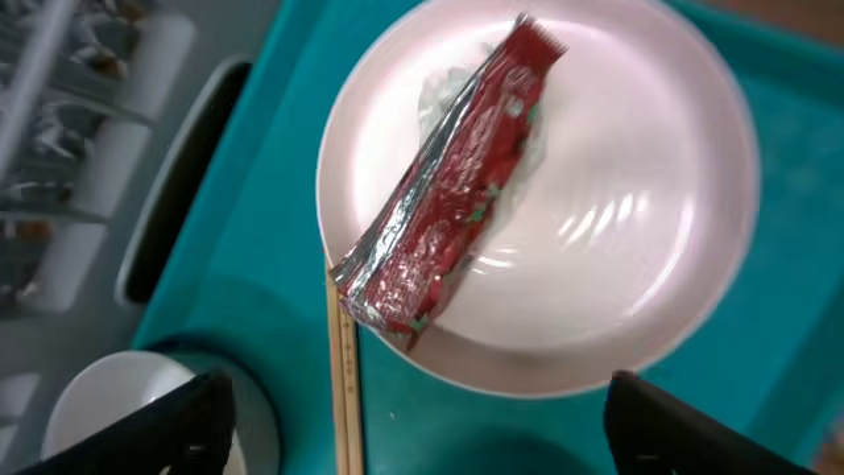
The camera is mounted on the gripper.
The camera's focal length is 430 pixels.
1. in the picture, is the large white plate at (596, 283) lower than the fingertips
No.
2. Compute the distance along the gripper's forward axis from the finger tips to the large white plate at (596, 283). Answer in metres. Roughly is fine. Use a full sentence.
The remaining forward travel before the fingers are even with the large white plate at (596, 283) is 0.09 m.
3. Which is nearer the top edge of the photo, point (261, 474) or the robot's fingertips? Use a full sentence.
The robot's fingertips are closer to the top edge than point (261, 474).
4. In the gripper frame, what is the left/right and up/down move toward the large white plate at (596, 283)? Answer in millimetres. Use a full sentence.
The in-plane displacement from the gripper axis to the large white plate at (596, 283) amounts to 80 mm right and 28 mm down.
